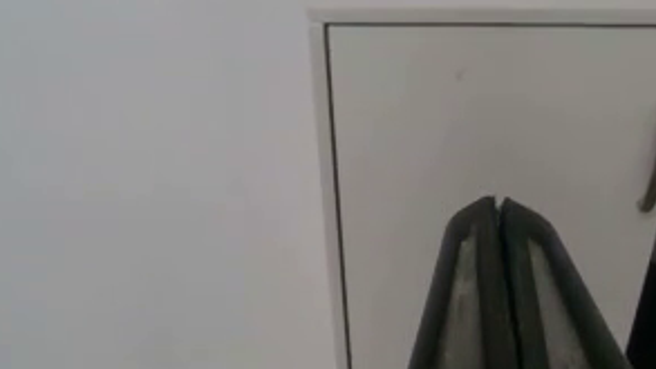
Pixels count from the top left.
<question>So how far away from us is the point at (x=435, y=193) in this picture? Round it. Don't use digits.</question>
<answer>Forty-nine centimetres</answer>
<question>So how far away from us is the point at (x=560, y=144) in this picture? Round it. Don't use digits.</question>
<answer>Forty-seven centimetres</answer>
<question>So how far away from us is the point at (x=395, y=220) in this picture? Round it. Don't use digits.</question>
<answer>Fifty centimetres</answer>
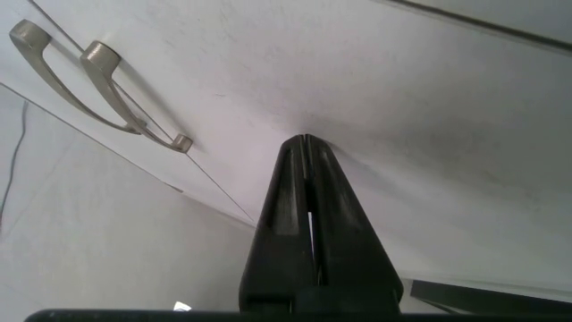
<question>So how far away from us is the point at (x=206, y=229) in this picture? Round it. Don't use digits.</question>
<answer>Ninety-four centimetres</answer>
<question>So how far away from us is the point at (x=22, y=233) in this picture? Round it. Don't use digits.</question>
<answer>Ninety-nine centimetres</answer>
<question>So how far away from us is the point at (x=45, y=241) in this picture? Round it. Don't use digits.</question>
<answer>Ninety-eight centimetres</answer>
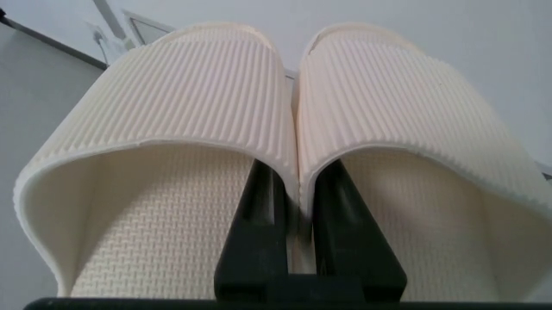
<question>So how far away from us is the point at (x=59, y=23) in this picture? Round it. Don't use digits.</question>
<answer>Eighty-nine centimetres</answer>
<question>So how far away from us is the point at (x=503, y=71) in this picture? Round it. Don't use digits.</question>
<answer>Thirty-nine centimetres</answer>
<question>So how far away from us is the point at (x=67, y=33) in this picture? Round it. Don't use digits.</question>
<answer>Ninety-two centimetres</answer>
